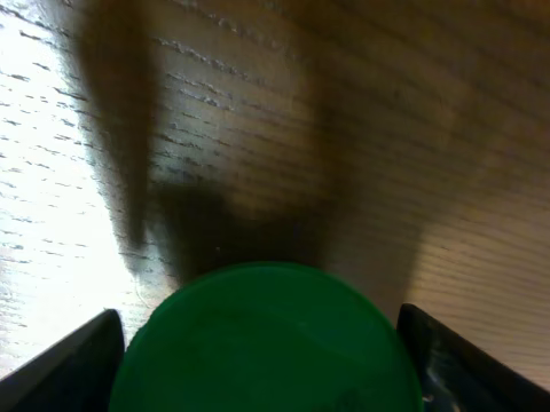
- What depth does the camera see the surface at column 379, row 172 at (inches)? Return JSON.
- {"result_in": 3.7}
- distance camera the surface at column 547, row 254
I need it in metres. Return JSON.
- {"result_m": 0.130}
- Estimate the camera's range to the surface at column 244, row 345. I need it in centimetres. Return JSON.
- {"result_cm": 8.0}
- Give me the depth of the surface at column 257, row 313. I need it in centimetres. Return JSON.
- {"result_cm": 8.2}
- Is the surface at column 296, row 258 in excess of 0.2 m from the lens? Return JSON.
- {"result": false}
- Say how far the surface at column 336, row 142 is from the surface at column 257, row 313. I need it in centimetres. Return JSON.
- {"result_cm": 4.2}
